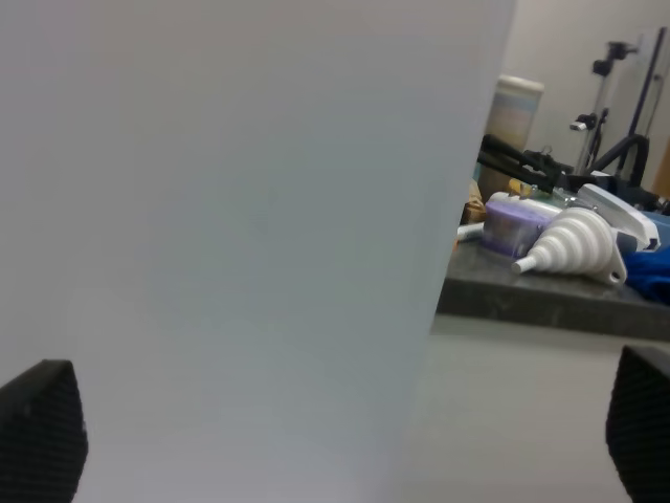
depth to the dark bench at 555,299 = 71.1 centimetres
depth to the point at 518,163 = 100.6 centimetres
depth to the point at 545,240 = 79.3 centimetres
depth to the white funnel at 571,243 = 77.6 centimetres
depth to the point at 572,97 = 317.6 centimetres
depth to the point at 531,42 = 303.4 centimetres
